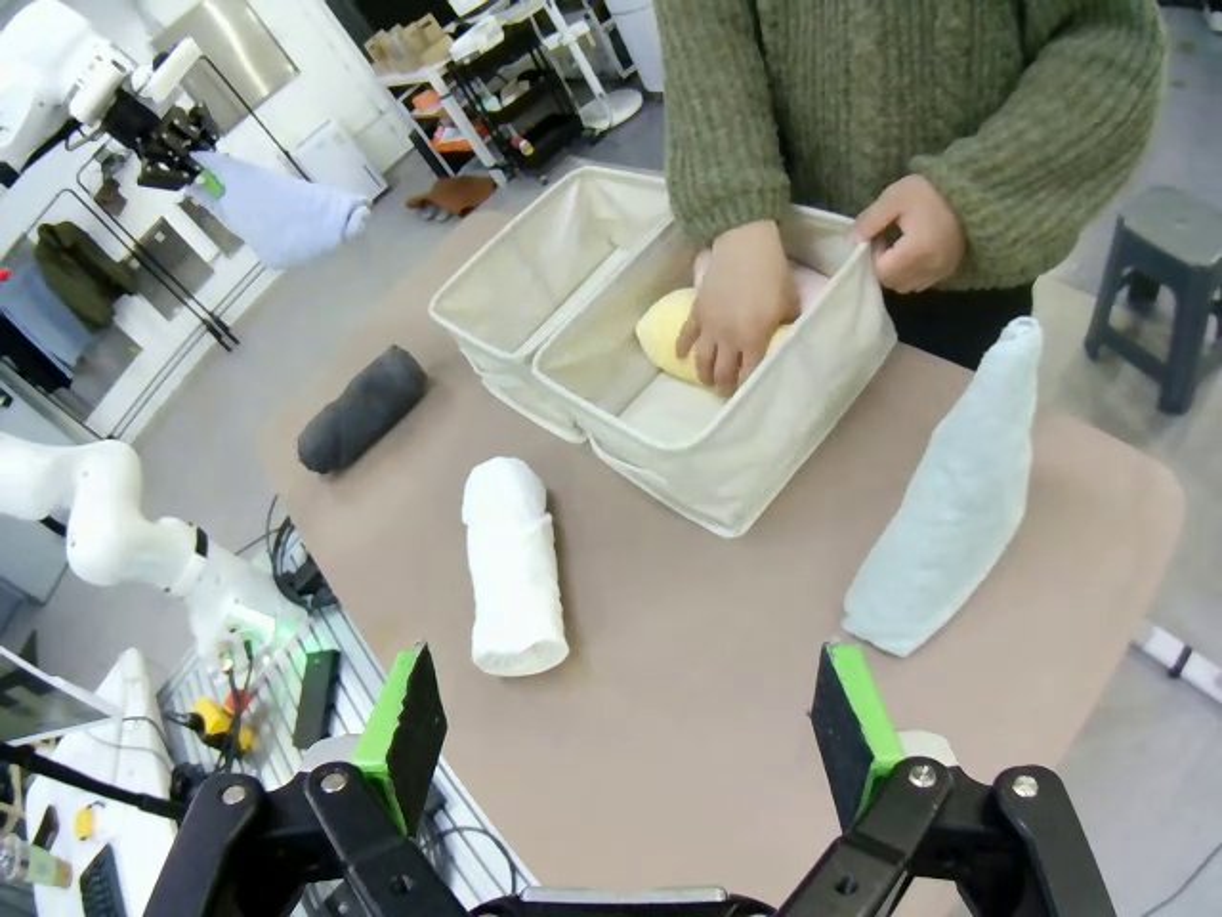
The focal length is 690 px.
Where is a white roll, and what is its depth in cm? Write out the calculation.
Location: (510, 539)
Edges: (470, 570), (556, 564)
Span in the image = sqrt((556 - 470)^2 + (570 - 564)^2) = 86 px
Physical span ≈ 8.0 cm
Depth = focal length * physical span / span in the image = 690 * 8.0 / 86 = 64.2 cm
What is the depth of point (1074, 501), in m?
0.488
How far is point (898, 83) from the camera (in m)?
0.488
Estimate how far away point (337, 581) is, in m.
0.813
